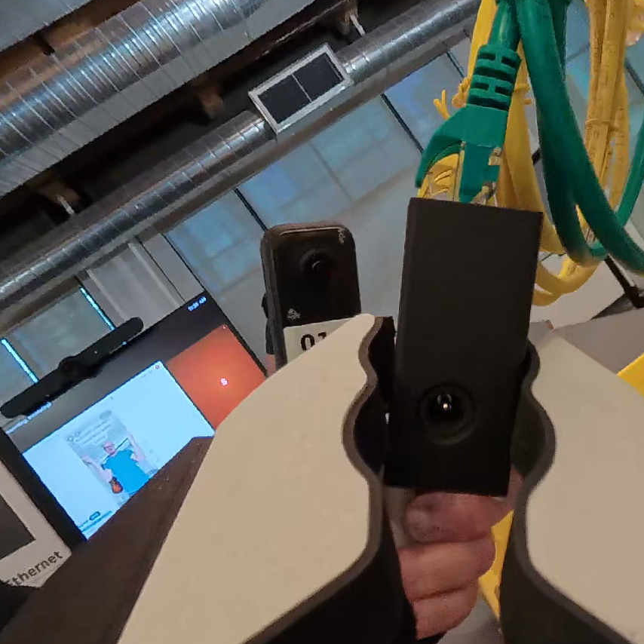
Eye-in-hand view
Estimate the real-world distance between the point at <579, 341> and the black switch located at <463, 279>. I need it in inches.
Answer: Approximately 55.0 inches.
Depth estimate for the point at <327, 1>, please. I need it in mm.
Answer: I'd estimate 4367 millimeters.
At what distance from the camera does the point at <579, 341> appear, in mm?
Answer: About 1366 millimeters from the camera.
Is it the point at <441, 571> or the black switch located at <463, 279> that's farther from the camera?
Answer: I think the point at <441, 571>.
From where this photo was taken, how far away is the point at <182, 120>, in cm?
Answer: The camera is 491.3 centimeters from the point at <182, 120>.
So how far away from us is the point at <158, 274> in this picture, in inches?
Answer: Roughly 199.9 inches from the viewpoint.
